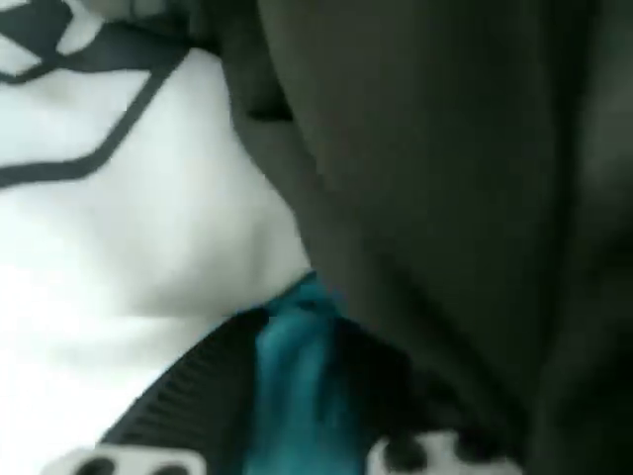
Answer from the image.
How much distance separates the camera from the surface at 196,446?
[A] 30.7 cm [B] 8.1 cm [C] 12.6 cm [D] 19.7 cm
B
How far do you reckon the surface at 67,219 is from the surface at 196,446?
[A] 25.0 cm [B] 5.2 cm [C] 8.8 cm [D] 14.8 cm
C
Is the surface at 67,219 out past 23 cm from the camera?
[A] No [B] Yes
A
